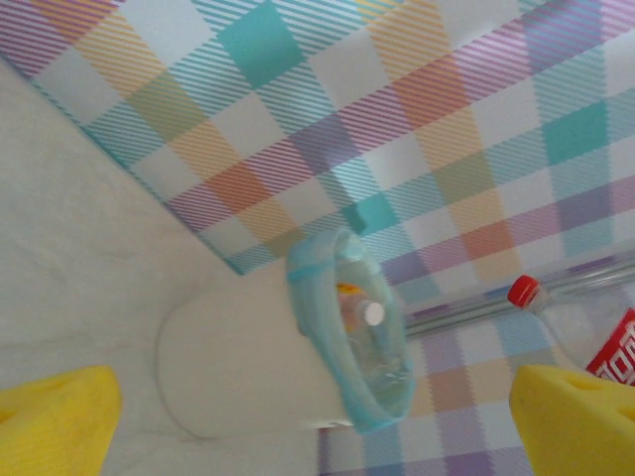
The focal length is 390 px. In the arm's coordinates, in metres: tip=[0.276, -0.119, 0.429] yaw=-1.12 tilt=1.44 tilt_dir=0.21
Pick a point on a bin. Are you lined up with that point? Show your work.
Bin: at (233, 362)
Where the gripper would land if lowered vertically: left of the image
Gap right in the image ≈ 0.255 m
Gap up in the image ≈ 0.210 m
Image right, in the arm's axes = (cos(yaw), sin(yaw)) = (cos(-1.12), sin(-1.12)) = (0.436, -0.900)
Image up, in the arm's axes = (-sin(yaw), cos(yaw)) = (0.900, 0.436)
Move = gap right * image right + gap up * image up = 0.255 * (0.436, -0.900) + 0.210 * (0.900, 0.436) = (0.300, -0.138) m
New position = tip + move = (0.276, -0.119) + (0.300, -0.138) = (0.576, -0.257) m
Length of the move = sqrt(0.300^2 + (-0.138)^2) = 0.330 m
Lined up (within 0.02 m)? 0.330 >= 0.02, so no
